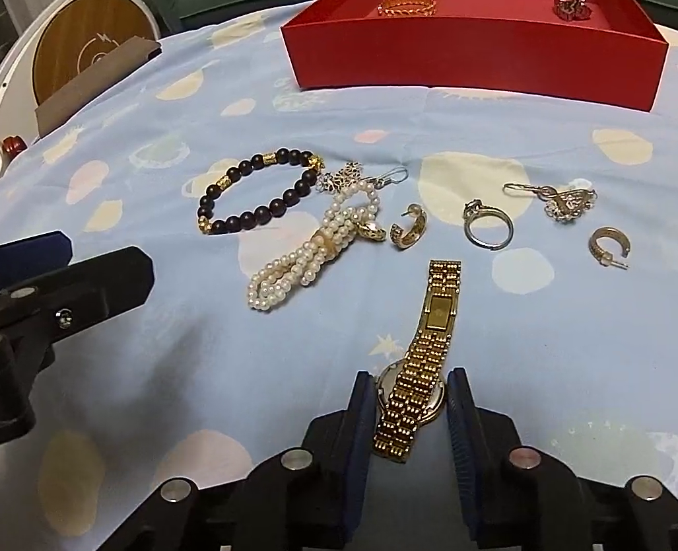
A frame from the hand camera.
[INFO] the spot at (70, 291) distance from viewpoint: 3.6 in
[INFO] the spot at (289, 242) camera range: 7.1 in
[INFO] extra camera distance the spot at (564, 301) compared to the spot at (234, 492): 2.2 in
